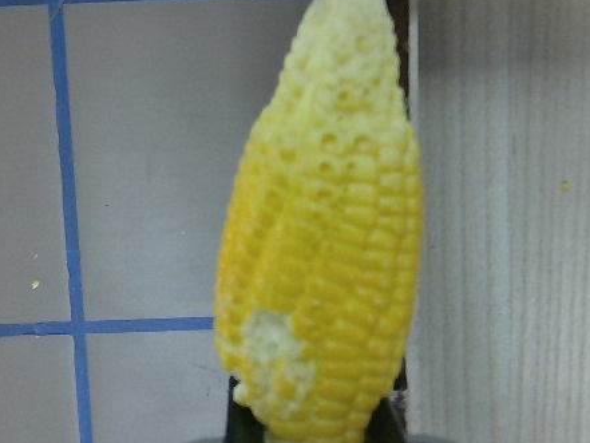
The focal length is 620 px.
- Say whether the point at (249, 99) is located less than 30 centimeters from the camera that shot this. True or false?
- False.
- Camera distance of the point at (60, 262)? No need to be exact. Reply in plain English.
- I'd say 46 centimeters.
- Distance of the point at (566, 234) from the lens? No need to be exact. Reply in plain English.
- The depth is 42 centimeters.
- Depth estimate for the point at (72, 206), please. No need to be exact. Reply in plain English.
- 45 centimeters.
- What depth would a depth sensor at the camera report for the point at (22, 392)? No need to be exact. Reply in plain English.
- About 48 centimeters from the camera.
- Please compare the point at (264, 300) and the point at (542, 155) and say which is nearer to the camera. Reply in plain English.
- The point at (264, 300) is closest.
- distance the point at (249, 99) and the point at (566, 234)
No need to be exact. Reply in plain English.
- That's roughly 23 centimeters.
